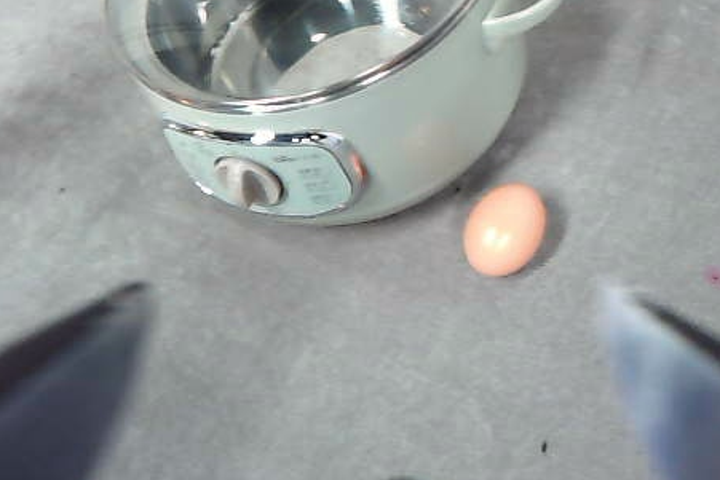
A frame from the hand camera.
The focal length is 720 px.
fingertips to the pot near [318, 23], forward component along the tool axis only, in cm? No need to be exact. around 42 cm
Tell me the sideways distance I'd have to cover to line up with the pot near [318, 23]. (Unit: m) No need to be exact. left: 0.05 m
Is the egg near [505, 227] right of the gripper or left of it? right
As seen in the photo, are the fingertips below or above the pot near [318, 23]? below
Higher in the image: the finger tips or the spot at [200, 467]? the finger tips
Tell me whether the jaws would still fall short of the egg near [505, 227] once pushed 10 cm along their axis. yes
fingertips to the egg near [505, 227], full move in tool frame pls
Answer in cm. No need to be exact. right: 6 cm, down: 11 cm, forward: 25 cm
